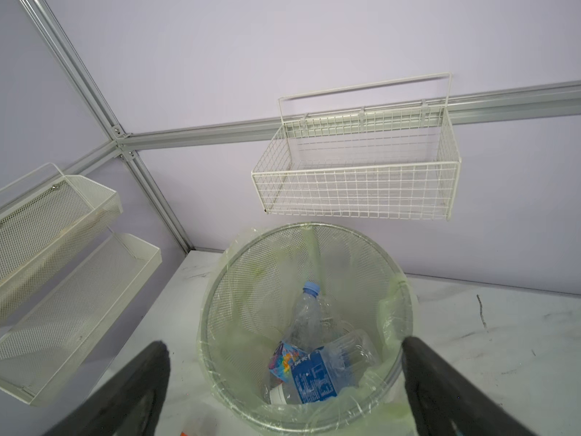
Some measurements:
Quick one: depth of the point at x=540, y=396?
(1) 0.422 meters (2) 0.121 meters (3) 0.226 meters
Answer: 1
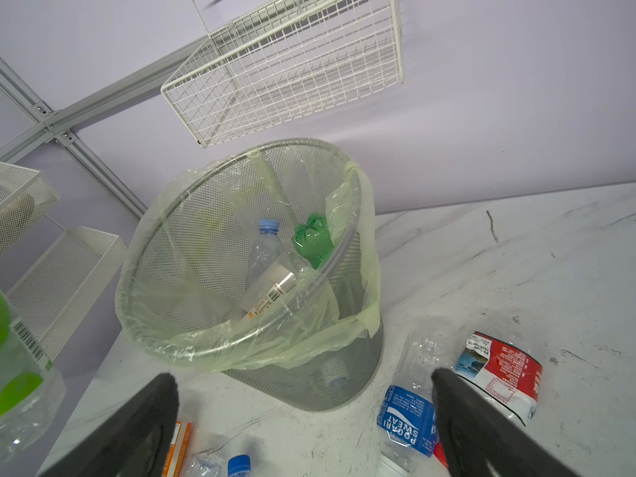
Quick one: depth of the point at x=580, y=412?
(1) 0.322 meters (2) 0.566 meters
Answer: 1
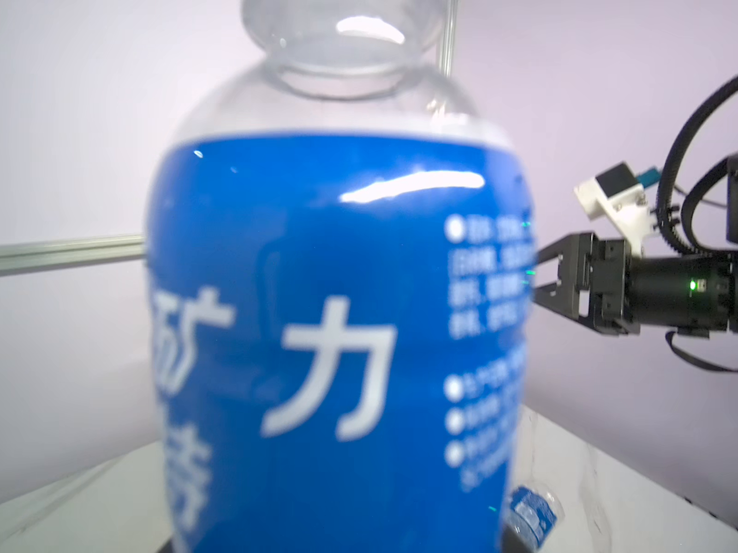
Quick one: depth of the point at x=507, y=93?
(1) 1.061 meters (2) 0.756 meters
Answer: 2
